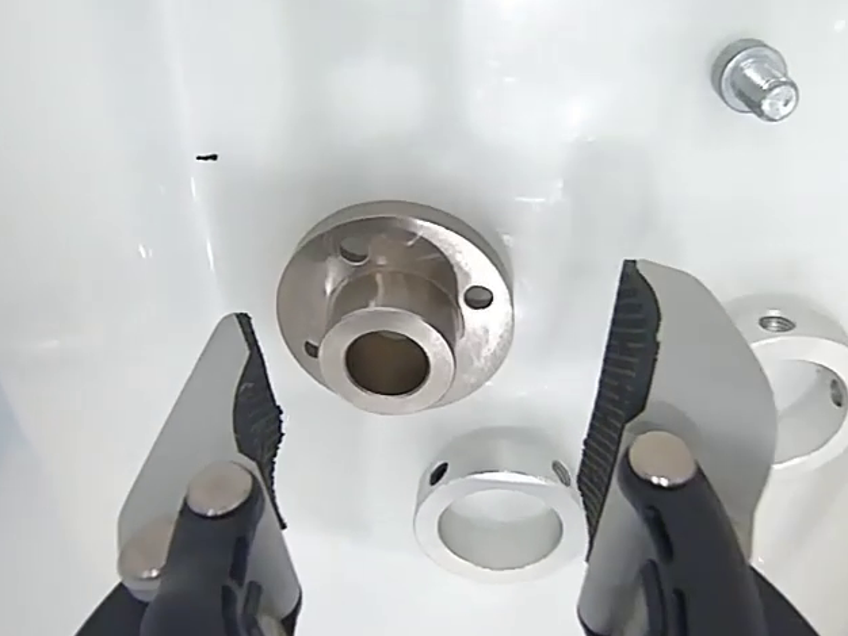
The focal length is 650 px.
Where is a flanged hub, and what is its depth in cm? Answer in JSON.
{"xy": [393, 309], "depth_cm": 13.6}
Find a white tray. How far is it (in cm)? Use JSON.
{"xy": [56, 38], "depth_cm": 12.8}
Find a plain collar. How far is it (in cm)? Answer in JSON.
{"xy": [500, 523], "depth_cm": 21.1}
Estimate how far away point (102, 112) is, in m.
0.14
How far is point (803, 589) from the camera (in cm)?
22.2
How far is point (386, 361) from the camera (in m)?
0.15
